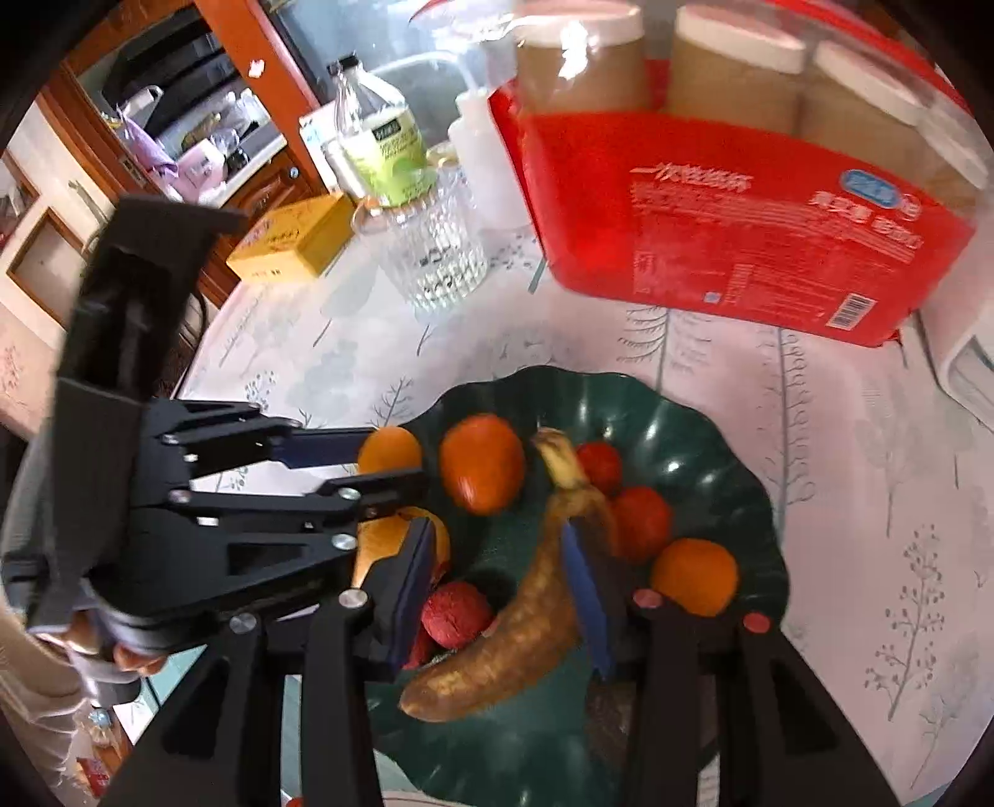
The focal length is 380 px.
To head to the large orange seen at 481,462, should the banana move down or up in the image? Up.
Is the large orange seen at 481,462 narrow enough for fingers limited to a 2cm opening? No.
